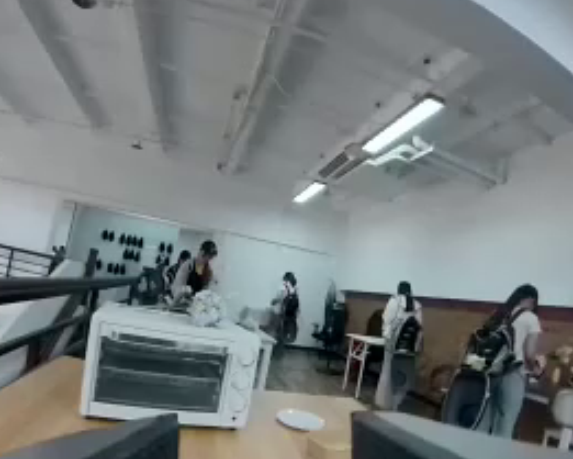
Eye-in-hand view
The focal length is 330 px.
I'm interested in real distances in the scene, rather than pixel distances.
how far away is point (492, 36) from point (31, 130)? 7.34m
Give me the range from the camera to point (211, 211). 6.13m
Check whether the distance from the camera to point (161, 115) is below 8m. yes
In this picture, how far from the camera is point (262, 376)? 2.64m
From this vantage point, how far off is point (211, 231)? 6.09m
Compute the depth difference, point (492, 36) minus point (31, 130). -4.36m
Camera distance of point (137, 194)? 5.85m
